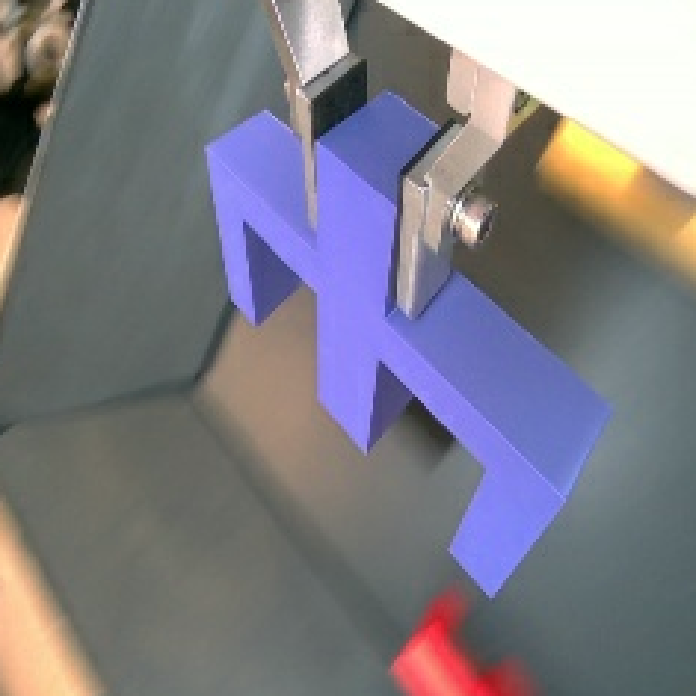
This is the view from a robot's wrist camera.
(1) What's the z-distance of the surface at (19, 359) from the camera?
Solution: around 46.4 centimeters
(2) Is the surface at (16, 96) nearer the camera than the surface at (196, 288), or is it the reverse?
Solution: the surface at (196, 288)
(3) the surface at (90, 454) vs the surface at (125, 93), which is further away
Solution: the surface at (90, 454)
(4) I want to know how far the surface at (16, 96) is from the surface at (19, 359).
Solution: around 55.2 centimeters
